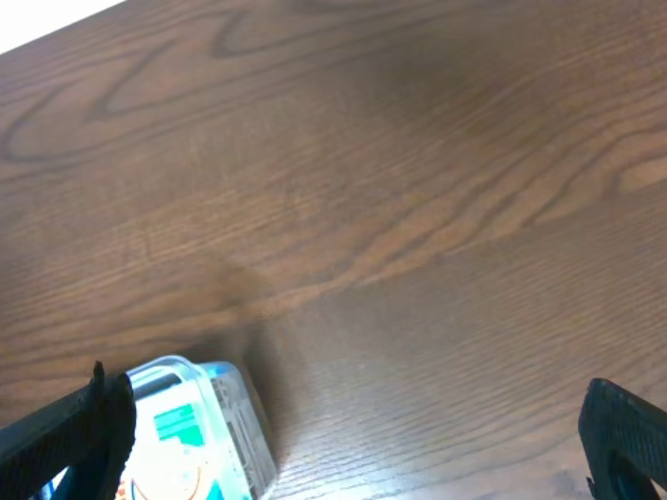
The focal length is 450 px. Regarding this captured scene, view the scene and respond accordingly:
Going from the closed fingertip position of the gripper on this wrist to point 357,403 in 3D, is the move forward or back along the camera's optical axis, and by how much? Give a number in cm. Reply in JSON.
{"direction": "forward", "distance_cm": 26.4}

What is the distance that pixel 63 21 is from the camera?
0.46 meters

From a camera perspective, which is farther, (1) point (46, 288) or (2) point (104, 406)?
(1) point (46, 288)

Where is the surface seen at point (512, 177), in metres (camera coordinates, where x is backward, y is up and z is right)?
(-0.359, 0.059, 0.146)

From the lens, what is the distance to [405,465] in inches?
13.62

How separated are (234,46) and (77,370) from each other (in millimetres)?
326

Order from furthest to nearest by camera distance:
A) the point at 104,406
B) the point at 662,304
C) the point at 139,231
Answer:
1. the point at 139,231
2. the point at 662,304
3. the point at 104,406

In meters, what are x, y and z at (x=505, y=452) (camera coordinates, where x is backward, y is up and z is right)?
(-0.333, -0.153, 0.130)

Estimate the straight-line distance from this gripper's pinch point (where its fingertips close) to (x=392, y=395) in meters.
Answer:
0.28

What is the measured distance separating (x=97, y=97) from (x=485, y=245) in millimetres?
387

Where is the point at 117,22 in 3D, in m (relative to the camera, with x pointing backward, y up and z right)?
(-0.452, 0.224, -0.212)

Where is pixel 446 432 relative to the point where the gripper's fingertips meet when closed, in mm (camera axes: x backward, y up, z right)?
(-248, -107, 83)

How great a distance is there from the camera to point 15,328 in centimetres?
42.6

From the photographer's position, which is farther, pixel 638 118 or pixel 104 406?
pixel 638 118

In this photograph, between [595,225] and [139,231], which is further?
[139,231]

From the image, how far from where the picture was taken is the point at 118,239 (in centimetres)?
41.9

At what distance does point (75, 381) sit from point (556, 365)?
1.327 feet

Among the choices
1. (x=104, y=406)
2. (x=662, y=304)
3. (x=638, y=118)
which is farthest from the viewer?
(x=638, y=118)

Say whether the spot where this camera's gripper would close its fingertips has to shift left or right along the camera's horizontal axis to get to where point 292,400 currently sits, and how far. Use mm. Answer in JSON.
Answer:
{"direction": "left", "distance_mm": 38}

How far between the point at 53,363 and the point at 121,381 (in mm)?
390

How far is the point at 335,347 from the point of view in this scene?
1.208 feet

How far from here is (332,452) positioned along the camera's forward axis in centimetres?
35.8

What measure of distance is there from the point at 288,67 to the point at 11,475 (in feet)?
1.31

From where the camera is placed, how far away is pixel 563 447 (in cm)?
32.6

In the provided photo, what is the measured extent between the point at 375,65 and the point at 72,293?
341 millimetres

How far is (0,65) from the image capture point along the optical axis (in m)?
0.47

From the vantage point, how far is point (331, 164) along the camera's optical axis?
390 millimetres
